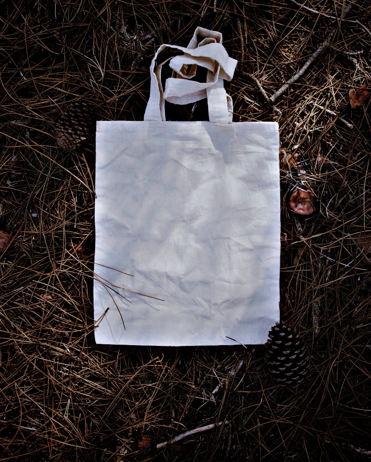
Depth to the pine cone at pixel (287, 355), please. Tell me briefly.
Somewhere near 58.0 centimetres.
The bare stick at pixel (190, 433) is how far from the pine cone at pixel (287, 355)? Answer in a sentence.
They're about 24.0 centimetres apart.
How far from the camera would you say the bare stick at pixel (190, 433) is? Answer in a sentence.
The bare stick at pixel (190, 433) sits about 61.8 centimetres away.
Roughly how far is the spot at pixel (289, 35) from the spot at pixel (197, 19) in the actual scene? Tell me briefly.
Approximately 18.0 centimetres.
